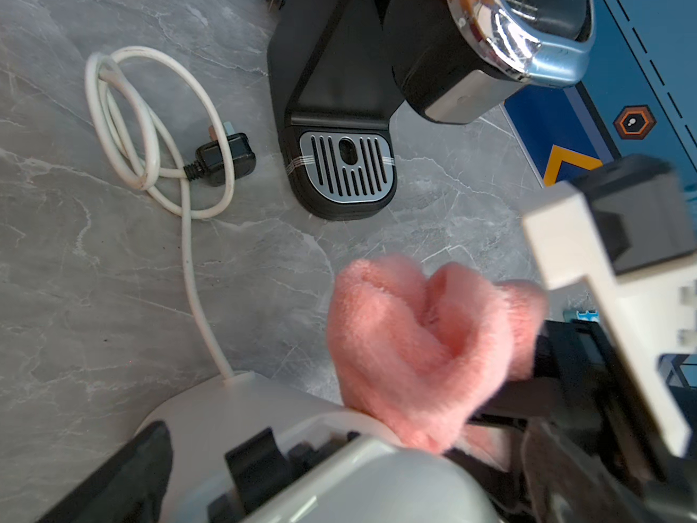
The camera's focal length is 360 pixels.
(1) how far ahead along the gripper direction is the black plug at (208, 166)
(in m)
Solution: The forward offset of the black plug at (208, 166) from the gripper's fingertips along the tool axis is 0.215 metres.
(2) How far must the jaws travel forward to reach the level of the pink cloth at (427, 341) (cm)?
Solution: The forward distance from the fingertips along the approach axis to the pink cloth at (427, 341) is 5.4 centimetres.
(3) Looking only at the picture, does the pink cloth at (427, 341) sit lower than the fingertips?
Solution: No.
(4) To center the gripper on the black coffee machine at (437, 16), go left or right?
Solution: Relative to the end effector, the black coffee machine at (437, 16) falls on the right.
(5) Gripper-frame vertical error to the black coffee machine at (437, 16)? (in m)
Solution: The gripper's vertical error to the black coffee machine at (437, 16), expressed in its own frame, is 0.101 metres up.
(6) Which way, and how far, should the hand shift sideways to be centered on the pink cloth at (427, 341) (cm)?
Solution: To be in line with the pink cloth at (427, 341), the fingertips should slide 3.2 centimetres to the right.
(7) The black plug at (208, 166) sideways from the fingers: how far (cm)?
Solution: The left/right gap between the gripper fingers and the black plug at (208, 166) measures 11.3 centimetres to the left.
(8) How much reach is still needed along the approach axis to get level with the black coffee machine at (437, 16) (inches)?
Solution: In the gripper's forward direction, the gap from the tips to the black coffee machine at (437, 16) measures 6.0 inches.
